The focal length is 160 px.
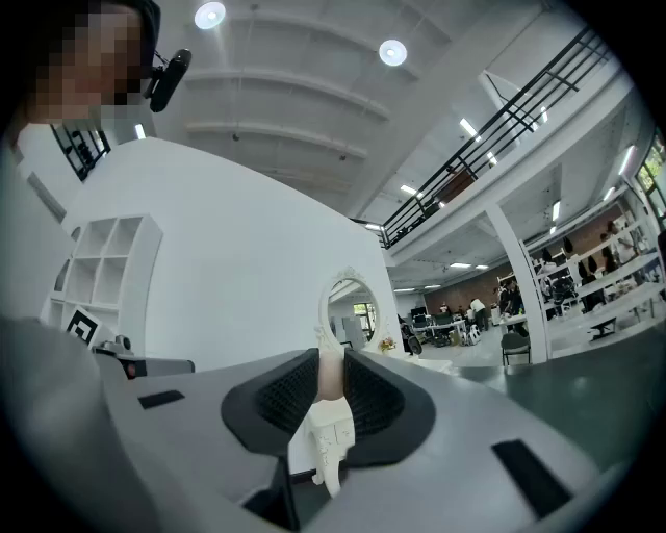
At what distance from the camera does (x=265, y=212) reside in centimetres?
119.4

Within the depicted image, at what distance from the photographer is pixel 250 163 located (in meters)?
3.782

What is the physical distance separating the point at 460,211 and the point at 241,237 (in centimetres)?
314.7

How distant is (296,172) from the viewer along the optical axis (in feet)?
14.074

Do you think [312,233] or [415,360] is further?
[312,233]

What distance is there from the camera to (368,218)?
573.3 cm

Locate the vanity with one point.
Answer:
(334, 443)

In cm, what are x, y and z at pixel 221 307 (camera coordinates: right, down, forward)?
(-65.5, 22.7, 77.8)

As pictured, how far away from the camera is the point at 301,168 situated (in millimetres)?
4182

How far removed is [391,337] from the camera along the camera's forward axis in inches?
47.99

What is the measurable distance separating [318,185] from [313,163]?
80.2cm

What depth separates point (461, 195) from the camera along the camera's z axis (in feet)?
6.729

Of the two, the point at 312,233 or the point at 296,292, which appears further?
the point at 312,233

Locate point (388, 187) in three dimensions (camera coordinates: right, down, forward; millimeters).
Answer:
(1838, -2696, 4684)

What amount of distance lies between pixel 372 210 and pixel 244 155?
14.982ft

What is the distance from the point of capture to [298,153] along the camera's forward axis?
3.769m

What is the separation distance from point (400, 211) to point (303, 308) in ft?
12.245
